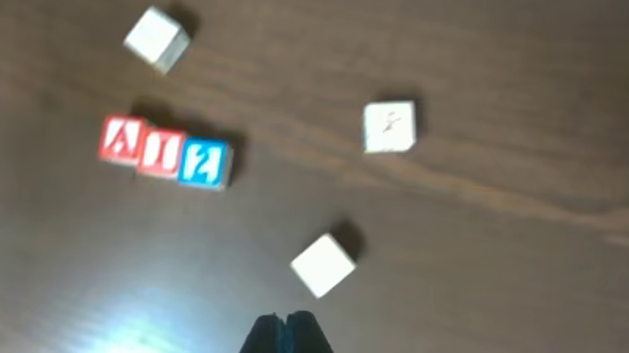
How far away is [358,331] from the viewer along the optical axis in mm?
359

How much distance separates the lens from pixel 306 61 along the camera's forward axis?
382mm

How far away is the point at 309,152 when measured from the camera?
0.37 meters

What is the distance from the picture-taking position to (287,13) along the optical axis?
1.270ft

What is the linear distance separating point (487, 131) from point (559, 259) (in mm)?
100

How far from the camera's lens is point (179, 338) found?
0.36 meters

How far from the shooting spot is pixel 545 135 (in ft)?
1.21

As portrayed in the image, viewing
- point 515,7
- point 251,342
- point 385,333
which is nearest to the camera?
point 251,342

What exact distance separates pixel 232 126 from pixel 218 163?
0.04 metres

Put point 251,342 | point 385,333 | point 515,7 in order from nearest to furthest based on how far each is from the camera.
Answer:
point 251,342
point 385,333
point 515,7

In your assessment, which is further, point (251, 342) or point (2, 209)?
point (2, 209)

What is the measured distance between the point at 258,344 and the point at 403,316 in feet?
0.97

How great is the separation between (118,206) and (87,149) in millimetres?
51

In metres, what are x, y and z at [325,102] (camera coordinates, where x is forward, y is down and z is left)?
(0.378, -0.055, -0.007)

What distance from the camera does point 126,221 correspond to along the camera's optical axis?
373mm

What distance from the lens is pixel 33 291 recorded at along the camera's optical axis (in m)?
0.37

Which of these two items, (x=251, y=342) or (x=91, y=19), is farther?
(x=91, y=19)

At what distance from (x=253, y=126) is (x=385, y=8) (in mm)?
133

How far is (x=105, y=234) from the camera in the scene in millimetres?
372

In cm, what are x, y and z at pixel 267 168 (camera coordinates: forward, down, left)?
(37.4, -0.6, 3.5)

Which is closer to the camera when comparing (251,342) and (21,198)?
(251,342)

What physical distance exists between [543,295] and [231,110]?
25.5 cm

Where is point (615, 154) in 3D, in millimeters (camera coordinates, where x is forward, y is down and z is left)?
(367, -16, -208)
